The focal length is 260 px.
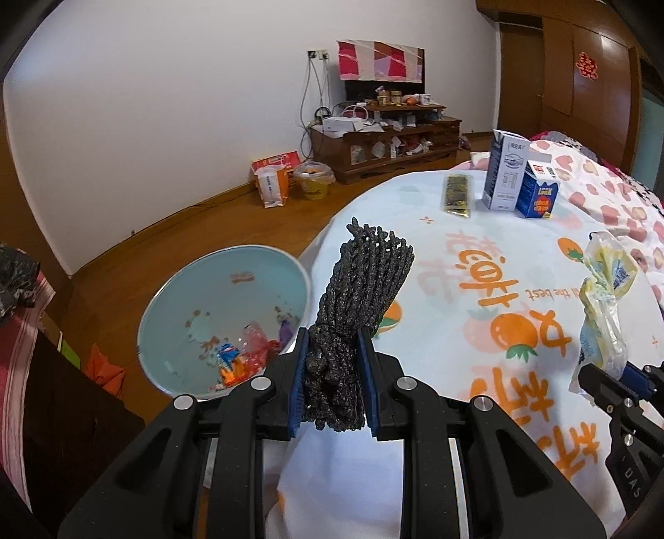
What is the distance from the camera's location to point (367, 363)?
0.093 meters

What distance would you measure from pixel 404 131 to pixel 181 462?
220.8 cm

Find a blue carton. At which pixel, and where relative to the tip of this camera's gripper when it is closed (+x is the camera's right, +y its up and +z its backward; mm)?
(537, 191), offset (331, 166, -169)

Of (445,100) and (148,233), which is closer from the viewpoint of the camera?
(148,233)

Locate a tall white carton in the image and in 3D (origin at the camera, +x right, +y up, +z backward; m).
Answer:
(504, 170), at (0.265, 0.157, -0.307)

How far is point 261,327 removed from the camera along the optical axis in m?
0.408

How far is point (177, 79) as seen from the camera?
1.119 meters

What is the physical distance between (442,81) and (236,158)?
241.1 cm

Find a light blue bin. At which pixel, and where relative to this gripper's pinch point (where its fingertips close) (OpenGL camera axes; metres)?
[166,315], offset (-0.229, -0.025, -0.168)

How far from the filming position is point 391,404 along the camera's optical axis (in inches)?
2.86

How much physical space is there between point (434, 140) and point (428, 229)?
2264 mm

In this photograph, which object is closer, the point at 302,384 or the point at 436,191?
the point at 302,384

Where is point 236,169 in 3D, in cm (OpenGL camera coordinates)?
(-74.3, 79.7, -177.7)

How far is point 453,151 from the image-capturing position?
224.1 centimetres

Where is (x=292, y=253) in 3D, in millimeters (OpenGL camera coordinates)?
(-206, 101, -1317)

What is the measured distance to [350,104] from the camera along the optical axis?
67.74 inches

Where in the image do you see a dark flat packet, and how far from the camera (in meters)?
(456, 195), 0.363 meters

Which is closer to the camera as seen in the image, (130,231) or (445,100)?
(130,231)

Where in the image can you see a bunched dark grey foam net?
(364, 286)

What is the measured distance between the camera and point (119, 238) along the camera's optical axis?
1504 millimetres

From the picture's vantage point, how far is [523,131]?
259.0 cm

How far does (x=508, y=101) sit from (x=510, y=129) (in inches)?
19.02
